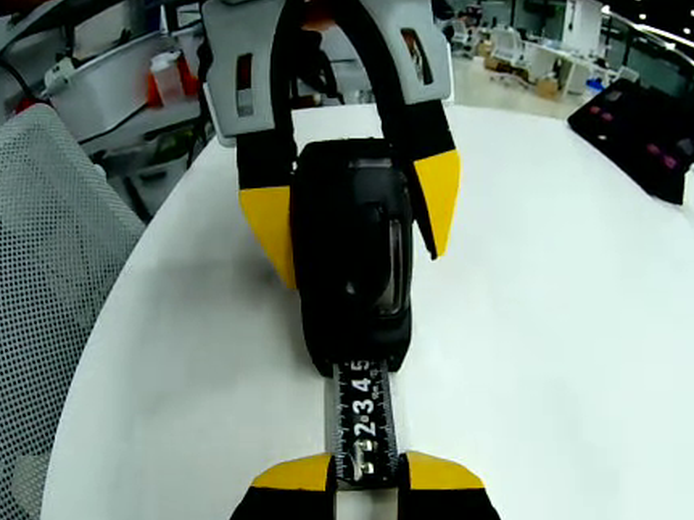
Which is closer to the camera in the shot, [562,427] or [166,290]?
[562,427]

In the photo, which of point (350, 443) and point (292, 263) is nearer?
point (350, 443)

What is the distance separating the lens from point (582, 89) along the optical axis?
9.426 ft

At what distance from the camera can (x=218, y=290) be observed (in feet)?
0.641

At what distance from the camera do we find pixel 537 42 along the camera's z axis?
3.124m

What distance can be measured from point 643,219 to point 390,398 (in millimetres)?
293

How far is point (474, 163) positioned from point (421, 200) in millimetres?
184

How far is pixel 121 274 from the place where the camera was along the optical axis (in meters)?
0.216

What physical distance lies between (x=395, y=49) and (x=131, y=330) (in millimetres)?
204

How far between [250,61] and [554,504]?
219mm

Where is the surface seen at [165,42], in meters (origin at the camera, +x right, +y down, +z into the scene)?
(-0.719, -0.859, 0.994)

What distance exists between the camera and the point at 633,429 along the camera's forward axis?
0.350 feet

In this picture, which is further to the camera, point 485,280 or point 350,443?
point 485,280

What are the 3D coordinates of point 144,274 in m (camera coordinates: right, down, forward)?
(-0.145, 0.008, 0.213)

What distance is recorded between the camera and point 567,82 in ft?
9.361

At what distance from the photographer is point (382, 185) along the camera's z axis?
11.9 cm

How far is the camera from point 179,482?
0.111m

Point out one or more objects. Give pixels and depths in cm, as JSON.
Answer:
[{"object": "tape measure", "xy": [351, 255], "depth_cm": 12.2}, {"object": "blade", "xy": [364, 429], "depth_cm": 11.6}]
